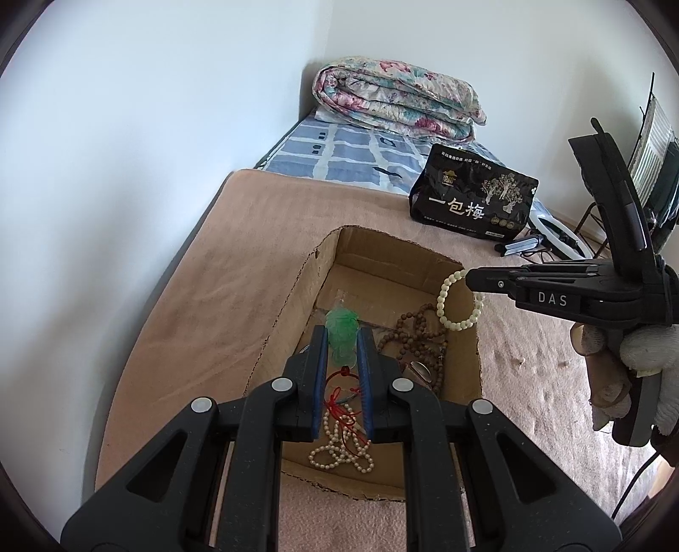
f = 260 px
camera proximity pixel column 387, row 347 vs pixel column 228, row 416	pixel column 228, row 416
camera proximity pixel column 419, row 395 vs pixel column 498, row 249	pixel column 419, row 395
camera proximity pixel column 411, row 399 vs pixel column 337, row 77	pixel column 411, row 399
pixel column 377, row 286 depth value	0.321 metres
